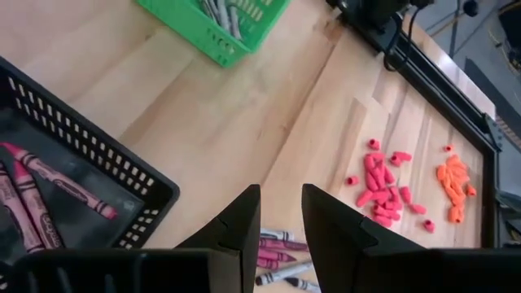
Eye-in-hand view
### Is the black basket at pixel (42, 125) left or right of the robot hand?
left

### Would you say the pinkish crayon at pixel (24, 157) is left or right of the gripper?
left

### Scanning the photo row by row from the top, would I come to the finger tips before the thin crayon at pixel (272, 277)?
yes

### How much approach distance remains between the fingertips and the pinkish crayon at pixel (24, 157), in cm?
7.9 centimeters

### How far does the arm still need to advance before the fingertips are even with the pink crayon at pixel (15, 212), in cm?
5.5 centimeters

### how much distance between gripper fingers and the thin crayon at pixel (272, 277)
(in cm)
17.5 centimeters

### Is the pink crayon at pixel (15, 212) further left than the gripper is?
yes

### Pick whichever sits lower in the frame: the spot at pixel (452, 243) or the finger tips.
the spot at pixel (452, 243)

